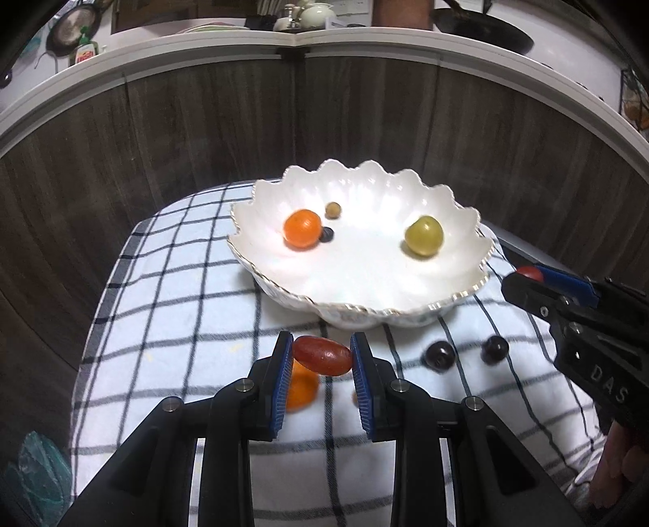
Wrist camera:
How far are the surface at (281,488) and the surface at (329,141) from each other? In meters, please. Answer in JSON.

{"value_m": 0.689}

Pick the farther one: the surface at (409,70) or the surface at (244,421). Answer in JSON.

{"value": "surface at (409,70)"}

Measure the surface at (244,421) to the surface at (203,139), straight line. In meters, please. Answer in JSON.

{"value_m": 0.550}

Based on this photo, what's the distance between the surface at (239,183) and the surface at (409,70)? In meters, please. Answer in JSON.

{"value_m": 0.430}

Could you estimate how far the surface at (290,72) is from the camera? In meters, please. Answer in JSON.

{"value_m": 0.503}

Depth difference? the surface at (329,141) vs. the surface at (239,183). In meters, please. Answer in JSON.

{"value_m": 0.142}

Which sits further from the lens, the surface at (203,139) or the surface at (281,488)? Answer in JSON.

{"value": "surface at (203,139)"}

